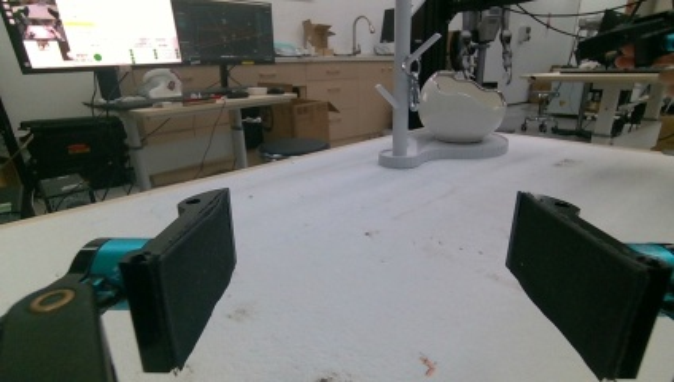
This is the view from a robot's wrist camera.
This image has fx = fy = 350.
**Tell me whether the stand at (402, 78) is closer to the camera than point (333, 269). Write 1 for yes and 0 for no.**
0

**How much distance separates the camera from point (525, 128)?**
108.1 inches from the camera.

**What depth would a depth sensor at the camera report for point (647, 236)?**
11.8 inches, roughly.

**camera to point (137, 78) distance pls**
It's 63.2 inches away.

